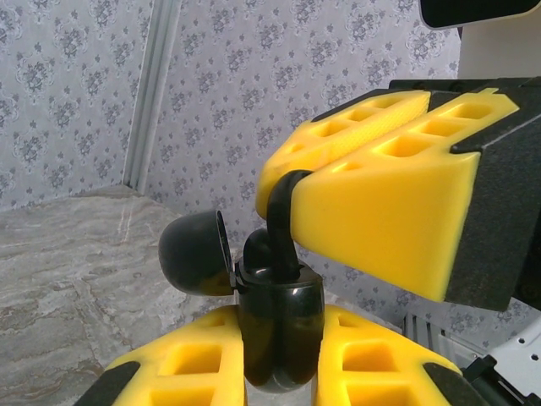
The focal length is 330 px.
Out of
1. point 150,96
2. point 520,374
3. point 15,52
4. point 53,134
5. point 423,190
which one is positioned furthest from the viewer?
point 150,96

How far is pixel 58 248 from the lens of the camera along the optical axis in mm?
530

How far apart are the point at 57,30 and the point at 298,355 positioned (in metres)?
0.689

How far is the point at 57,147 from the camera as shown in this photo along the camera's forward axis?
0.643m

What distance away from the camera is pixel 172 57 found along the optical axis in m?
0.758

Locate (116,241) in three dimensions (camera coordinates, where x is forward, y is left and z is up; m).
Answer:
(0.595, 0.286, -0.068)

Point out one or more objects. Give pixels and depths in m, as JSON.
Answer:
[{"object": "black charging case", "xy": [279, 326], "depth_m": 0.070}, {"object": "black earbud", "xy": [283, 224], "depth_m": 0.078}]

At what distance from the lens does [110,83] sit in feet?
2.266

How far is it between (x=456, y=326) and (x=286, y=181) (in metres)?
0.739

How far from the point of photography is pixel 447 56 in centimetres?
57.5

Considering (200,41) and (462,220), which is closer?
(462,220)

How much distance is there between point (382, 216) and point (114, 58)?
0.761 metres

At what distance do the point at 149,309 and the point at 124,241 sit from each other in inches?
7.02

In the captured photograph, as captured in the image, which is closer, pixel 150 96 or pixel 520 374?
pixel 520 374

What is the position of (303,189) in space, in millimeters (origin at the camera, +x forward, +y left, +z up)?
(75, -6, 3)

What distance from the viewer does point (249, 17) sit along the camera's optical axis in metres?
0.677

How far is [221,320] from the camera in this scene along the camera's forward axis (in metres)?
0.079

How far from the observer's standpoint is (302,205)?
0.075 m
